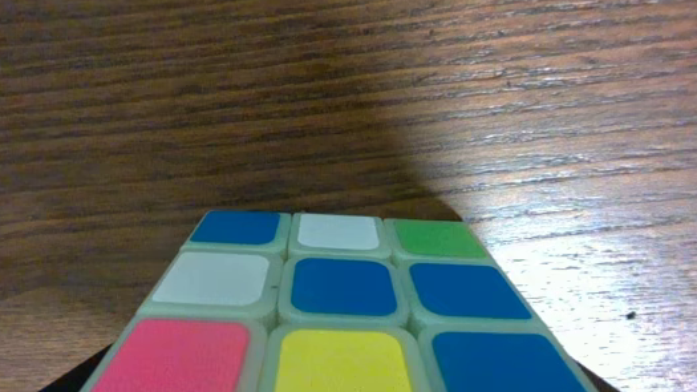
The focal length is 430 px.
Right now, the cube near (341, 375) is 4.7 cm from the gripper tips.
